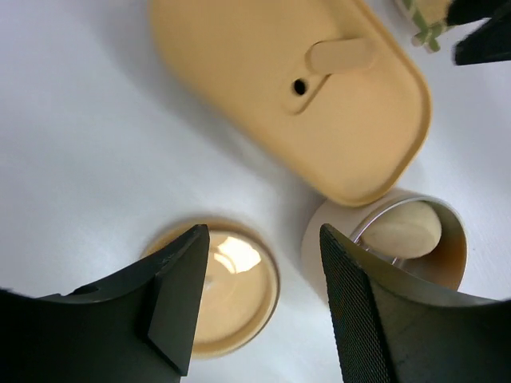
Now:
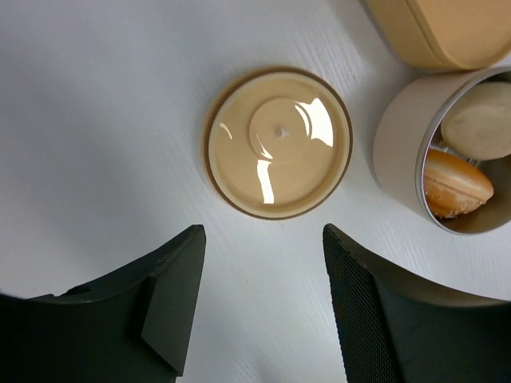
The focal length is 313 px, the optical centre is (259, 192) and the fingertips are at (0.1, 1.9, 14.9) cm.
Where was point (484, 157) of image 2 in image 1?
[404, 258]
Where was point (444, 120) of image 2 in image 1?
[363, 234]
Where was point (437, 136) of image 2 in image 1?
[360, 242]
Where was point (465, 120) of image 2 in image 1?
[377, 233]
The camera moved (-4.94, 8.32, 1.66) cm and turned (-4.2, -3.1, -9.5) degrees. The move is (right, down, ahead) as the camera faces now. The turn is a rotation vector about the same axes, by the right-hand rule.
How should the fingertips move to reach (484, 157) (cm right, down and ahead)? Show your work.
In image 1: (404, 258)
Lens distortion: small
Without the rotation = (404, 258) rotated by (4.2, 3.1, 9.5) degrees = (411, 260)
Parallax in y = 260 - 157 = 103 px
Pixels from centre = 260 - 192 = 68 px
Depth = (focal length · move down - pixels from centre · move ahead) / parallax = (313 · 8.32 - 68 · 1.66) / 103 = (2604.16 - 112.88) / 103 = 2491.28 / 103 = 24.2 cm
Right of the camera ≈ 17.6 cm
Down from the camera ≈ -2.7 cm
Offset = (right, down, depth) - fingertips = (17.6, -2.7, 24.2) - (0.1, 1.9, 14.9) = (17.5, -4.6, 9.3) cm
Between the fingers? no
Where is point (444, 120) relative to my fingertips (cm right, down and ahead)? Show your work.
In image 1: (363, 234)
Lens distortion: small
Without the rotation = (363, 234) rotated by (4.2, 3.1, 9.5) degrees = (374, 230)
Parallax in y = 230 - 120 = 110 px
Pixels from centre = 230 - 192 = 38 px
Depth = (focal length · move down - pixels from centre · move ahead) / parallax = (313 · 8.32 - 38 · 1.66) / 110 = (2604.16 - 63.08) / 110 = 2541.08 / 110 = 23.1 cm
Right of the camera = (x - centre x) · depth / focal length = (444 - 259) · 23.1 / 313 = 13.7 cm
Down from the camera = (y - centre y) · depth / focal length = (120 - 192) · 23.1 / 313 = -5.3 cm
Offset = (right, down, depth) - fingertips = (13.7, -5.3, 23.1) - (0.1, 1.9, 14.9) = (13.6, -7.2, 8.2) cm
Between the fingers? no
